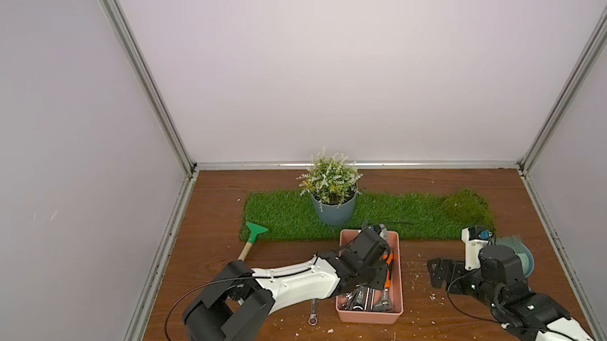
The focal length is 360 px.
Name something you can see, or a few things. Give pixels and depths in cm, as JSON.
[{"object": "potted plant in grey pot", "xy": [331, 180], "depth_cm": 94.7}]
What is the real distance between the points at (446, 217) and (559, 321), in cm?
54.3
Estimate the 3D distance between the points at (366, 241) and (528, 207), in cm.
68.5
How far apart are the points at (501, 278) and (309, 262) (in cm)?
33.1
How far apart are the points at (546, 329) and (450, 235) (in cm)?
50.8
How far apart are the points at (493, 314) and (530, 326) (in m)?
0.07
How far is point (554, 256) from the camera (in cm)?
100.9
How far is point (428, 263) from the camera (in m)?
0.80
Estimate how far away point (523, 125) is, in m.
1.12
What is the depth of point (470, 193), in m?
1.07
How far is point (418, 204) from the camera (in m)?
1.10
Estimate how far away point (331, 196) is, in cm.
99.2
